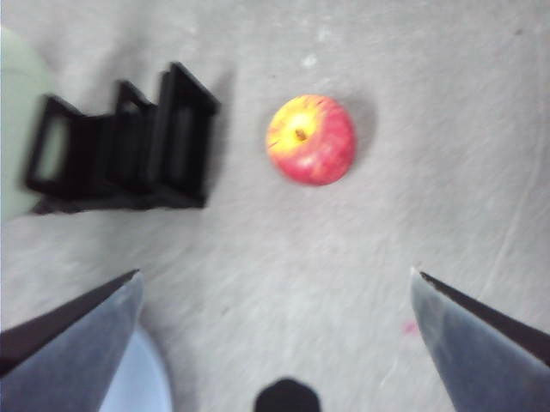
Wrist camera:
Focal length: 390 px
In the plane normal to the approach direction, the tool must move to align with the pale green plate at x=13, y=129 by 0.260 m left and 0.005 m up.
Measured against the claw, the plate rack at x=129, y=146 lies left.
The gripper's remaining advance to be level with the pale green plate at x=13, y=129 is 0.263 m.
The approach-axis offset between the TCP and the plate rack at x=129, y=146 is 0.284 m.
